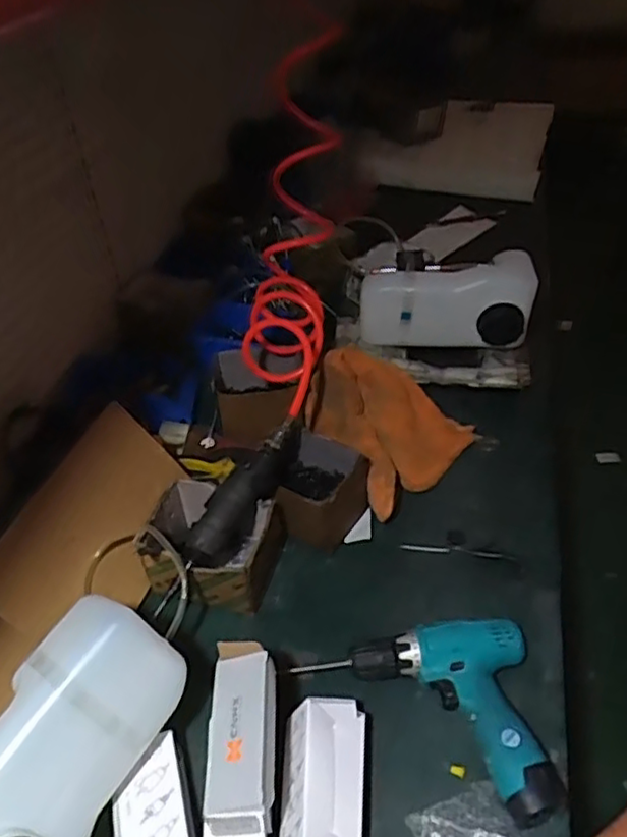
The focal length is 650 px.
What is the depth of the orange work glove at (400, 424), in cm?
92.3
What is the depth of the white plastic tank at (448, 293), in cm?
100.7
